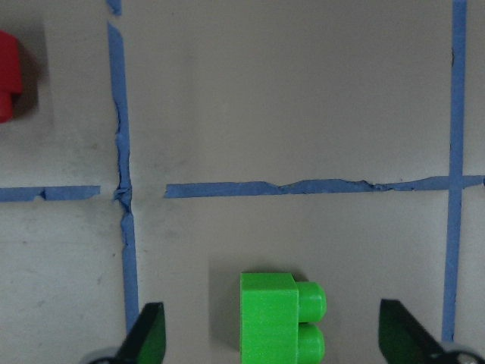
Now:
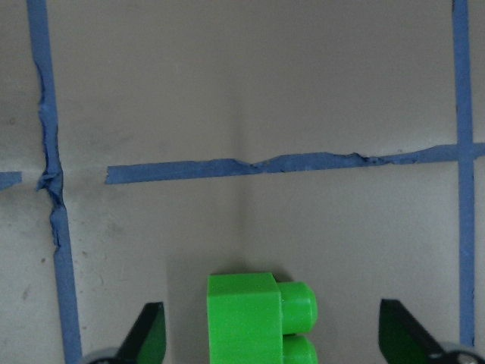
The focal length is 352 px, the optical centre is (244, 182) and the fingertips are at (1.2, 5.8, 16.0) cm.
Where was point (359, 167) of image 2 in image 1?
[366, 192]
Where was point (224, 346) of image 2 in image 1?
[253, 329]
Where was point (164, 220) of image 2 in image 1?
[208, 227]
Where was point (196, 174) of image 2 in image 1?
[235, 192]
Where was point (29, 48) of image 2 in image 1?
[110, 89]
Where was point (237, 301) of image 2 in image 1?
[263, 295]
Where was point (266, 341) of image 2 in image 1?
[285, 327]
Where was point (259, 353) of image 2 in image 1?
[279, 336]
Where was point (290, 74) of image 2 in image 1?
[313, 116]
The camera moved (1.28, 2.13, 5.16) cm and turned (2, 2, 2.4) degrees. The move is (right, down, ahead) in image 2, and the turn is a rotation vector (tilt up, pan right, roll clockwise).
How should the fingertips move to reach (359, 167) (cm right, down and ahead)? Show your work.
Match in image 1: (366, 192)
Lens distortion: small
With the camera's turn undone = (366, 192) rotated by (-2, -2, -2.4) degrees = (353, 199)
Parallax in y = 199 - 167 = 32 px
Pixels from centre = 199 - 182 = 17 px
Depth = (focal length * move down - pixels from centre * move ahead) / parallax = (352 * 2.13 - 17 * 5.16) / 32 = (749.76 - 87.72) / 32 = 662.04 / 32 = 20.7 cm
Right of the camera = (x - centre x) * depth / focal length = (359 - 244) * 20.7 / 352 = 6.8 cm
Down from the camera = (y - centre y) * depth / focal length = (167 - 182) * 20.7 / 352 = -0.9 cm
Offset = (right, down, depth) - fingertips = (6.8, -0.9, 20.7) - (1.2, 5.8, 16.0) = (5.6, -6.7, 4.7) cm
Would closing now pinch that exact spot? no
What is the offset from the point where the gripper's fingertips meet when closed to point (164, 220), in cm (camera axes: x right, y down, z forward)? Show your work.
Match in image 1: (208, 227)
Lens distortion: small
With the camera's turn undone = (208, 227) rotated by (-2, -2, -2.4) degrees = (198, 242)
Parallax in x = 198 - 164 = 34 px
Pixels from centre = 198 - 244 = -46 px
Depth = (focal length * move right - pixels from centre * move ahead) / parallax = (352 * 1.28 - (-46) * 5.16) / 34 = (450.56 - (-237.36)) / 34 = 687.92 / 34 = 20.2 cm
Right of the camera = (x - centre x) * depth / focal length = (164 - 244) * 20.2 / 352 = -4.6 cm
Down from the camera = (y - centre y) * depth / focal length = (220 - 182) * 20.2 / 352 = 2.2 cm
Offset = (right, down, depth) - fingertips = (-4.6, 2.2, 20.2) - (1.2, 5.8, 16.0) = (-5.8, -3.6, 4.2) cm
Would closing now pinch that exact spot? no
